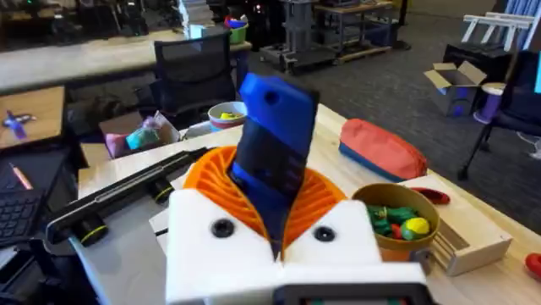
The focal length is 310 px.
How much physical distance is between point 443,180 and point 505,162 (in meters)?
2.167

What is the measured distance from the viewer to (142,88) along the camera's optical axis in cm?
211.1

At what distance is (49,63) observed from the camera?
6.394 ft

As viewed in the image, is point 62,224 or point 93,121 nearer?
point 62,224

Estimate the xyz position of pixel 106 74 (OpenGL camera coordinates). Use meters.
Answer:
(-0.981, 0.426, -1.802)

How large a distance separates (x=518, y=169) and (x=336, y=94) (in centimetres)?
185.2

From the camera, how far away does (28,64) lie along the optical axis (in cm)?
194.3

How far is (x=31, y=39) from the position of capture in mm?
2509

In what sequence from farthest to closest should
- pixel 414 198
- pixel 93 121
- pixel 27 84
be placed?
pixel 93 121, pixel 27 84, pixel 414 198

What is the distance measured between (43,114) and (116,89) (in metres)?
0.885

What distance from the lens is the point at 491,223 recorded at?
535 millimetres

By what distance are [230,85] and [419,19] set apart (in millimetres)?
6294

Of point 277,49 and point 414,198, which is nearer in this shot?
point 414,198

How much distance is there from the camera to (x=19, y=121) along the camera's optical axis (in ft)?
4.134

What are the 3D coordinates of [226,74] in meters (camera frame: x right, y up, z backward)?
(-0.336, 0.516, -2.163)

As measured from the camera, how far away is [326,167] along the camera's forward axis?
2.560 ft

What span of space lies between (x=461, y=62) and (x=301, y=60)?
6.283 ft

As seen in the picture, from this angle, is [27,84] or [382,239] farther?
[27,84]

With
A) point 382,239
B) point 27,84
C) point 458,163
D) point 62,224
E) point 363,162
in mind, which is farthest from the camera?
point 458,163

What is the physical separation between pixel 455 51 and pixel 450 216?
3298 mm

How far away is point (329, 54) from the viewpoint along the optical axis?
4.464 m

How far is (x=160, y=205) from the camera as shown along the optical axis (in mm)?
278

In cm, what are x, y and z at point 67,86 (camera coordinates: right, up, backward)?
(-116.2, 34.3, -173.3)
